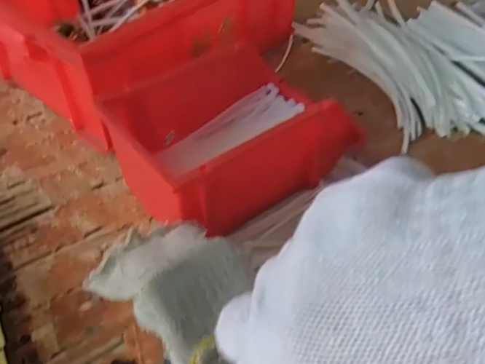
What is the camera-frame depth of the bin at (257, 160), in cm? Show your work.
Edge pixels: (126, 184), (337, 101)
True size across the line of sight: about 24.4 cm
Size in pixels = sqrt((337 - 126)^2 + (184 - 101)^2) = 227 px
Focal length: about 470 px
Distance from the camera = focal length * true size / size in pixels = 470 * 24.4 / 227 = 50.5 cm
